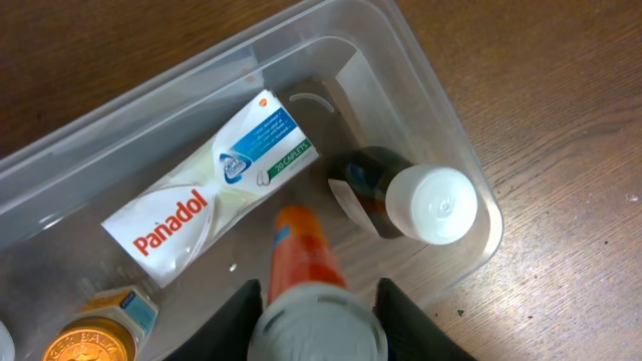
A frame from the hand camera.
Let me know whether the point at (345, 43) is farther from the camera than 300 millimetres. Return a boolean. False
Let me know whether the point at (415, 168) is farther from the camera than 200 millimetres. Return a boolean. False
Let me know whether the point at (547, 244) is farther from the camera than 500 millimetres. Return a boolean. False
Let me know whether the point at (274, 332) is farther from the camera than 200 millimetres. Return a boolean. False
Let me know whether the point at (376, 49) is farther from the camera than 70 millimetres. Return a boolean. True
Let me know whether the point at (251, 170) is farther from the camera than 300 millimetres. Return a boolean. False
